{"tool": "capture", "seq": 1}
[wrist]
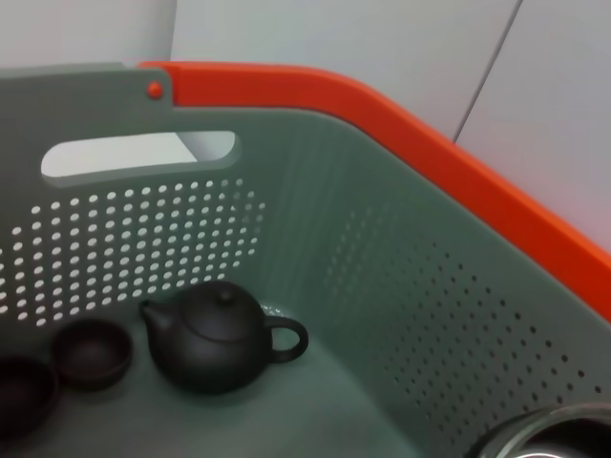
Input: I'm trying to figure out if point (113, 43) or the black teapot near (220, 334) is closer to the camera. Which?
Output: the black teapot near (220, 334)
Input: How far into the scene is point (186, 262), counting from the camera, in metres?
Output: 0.393 m
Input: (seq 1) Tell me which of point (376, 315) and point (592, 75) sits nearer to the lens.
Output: point (592, 75)
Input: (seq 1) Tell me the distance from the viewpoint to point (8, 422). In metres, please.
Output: 0.316 m
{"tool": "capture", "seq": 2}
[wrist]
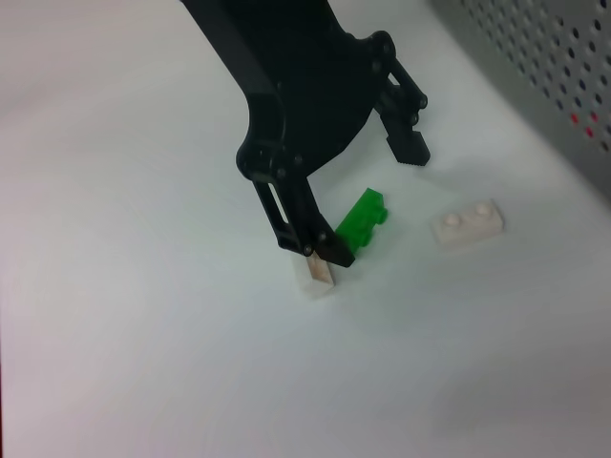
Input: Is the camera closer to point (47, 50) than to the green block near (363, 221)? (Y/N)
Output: N
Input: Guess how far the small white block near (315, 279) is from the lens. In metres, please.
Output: 0.294 m
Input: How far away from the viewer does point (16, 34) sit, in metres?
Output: 0.488 m
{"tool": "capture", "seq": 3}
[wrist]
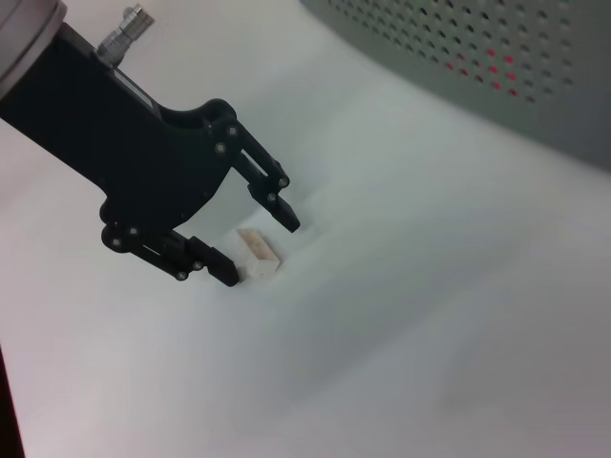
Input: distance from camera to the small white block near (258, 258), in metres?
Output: 0.332 m
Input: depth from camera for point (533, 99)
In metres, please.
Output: 0.270 m
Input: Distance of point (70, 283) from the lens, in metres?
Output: 0.390 m
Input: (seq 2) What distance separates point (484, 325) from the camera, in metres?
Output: 0.264 m
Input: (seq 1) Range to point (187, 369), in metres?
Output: 0.353 m
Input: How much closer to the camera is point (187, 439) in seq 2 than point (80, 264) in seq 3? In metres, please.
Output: 0.130 m
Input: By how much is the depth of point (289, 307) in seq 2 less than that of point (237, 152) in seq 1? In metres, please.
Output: 0.071 m
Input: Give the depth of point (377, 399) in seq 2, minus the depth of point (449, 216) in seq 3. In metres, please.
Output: -0.044 m
